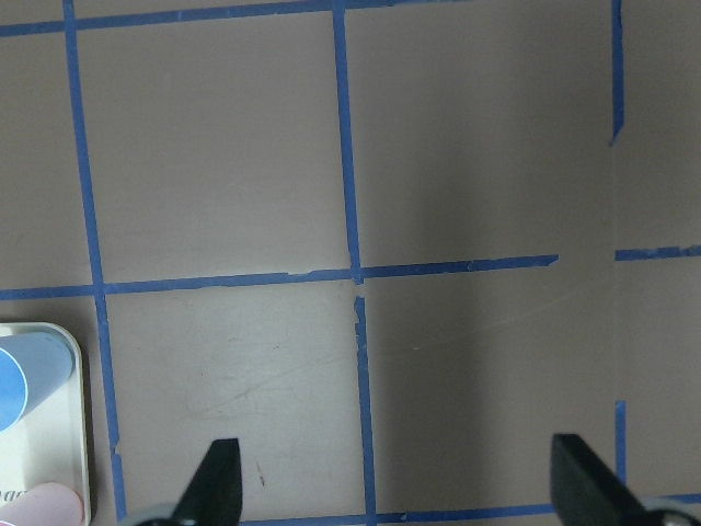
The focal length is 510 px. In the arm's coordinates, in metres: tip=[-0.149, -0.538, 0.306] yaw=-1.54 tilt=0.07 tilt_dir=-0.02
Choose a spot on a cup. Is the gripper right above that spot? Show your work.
Cup: at (35, 358)
Where the gripper would land: (369, 312)
Gap right in the picture ~ -0.274 m
Gap up in the picture ~ -0.025 m
Picture right, in the arm's axes = (cos(yaw), sin(yaw)) = (cos(-1.54), sin(-1.54)) = (0.031, -1.000)
Picture up, in the arm's axes = (-sin(yaw), cos(yaw)) = (1.000, 0.031)
Move = gap right * picture right + gap up * picture up = -0.274 * (0.031, -1.000) + (-0.025) * (1.000, 0.031) = (-0.033, 0.273) m
New position = tip + move = (-0.149, -0.538) + (-0.033, 0.273) = (-0.182, -0.265) m
Distance to move = sqrt((-0.033)**2 + 0.273**2) = 0.275 m
Lined up (within 0.02 m)? 0.275 >= 0.02, so no
